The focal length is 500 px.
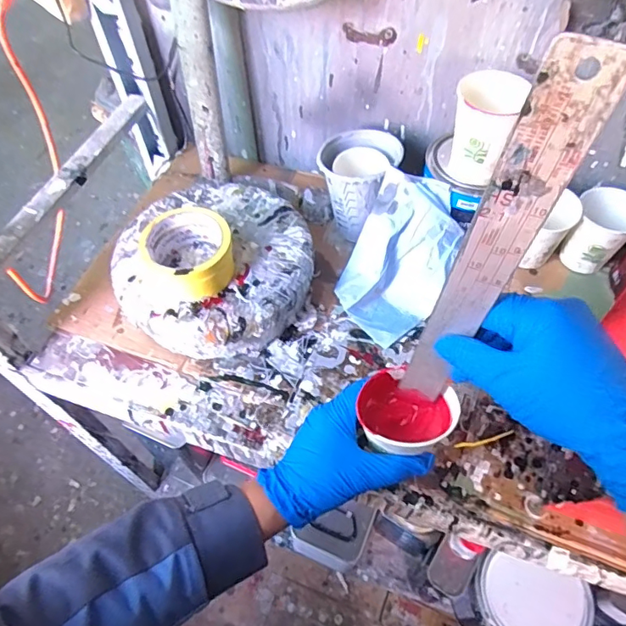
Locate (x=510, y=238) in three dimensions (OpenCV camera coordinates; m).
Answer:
(0.100, -0.038, 0.255)

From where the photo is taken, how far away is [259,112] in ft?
2.23

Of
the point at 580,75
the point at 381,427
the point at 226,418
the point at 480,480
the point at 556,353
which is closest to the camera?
the point at 580,75

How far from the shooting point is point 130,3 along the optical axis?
0.59m

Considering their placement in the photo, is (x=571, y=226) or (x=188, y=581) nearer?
(x=188, y=581)

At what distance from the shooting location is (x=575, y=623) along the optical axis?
70.9 cm

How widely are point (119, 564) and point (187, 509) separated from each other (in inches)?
2.25

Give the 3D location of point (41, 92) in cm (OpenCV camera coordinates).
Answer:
(-120.0, -97.8, 222.0)

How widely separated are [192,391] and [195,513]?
7.69 inches

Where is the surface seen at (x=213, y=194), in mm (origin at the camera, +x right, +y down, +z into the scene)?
(-123, -146, 618)

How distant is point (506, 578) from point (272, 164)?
27.88 inches

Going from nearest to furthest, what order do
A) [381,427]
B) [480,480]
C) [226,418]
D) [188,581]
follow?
1. [188,581]
2. [381,427]
3. [480,480]
4. [226,418]

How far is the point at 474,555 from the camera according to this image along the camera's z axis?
0.78 m

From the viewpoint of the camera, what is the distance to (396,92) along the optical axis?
59.4 cm

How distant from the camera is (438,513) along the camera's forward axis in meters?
0.49

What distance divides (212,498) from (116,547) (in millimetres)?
74

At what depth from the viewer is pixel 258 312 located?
523 millimetres

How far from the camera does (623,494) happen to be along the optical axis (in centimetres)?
26.3

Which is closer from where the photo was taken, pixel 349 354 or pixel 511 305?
pixel 511 305

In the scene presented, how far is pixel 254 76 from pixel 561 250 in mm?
445

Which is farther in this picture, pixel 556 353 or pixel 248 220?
pixel 248 220

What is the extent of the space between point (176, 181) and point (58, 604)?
0.55 m

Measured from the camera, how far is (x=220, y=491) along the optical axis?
39.4cm
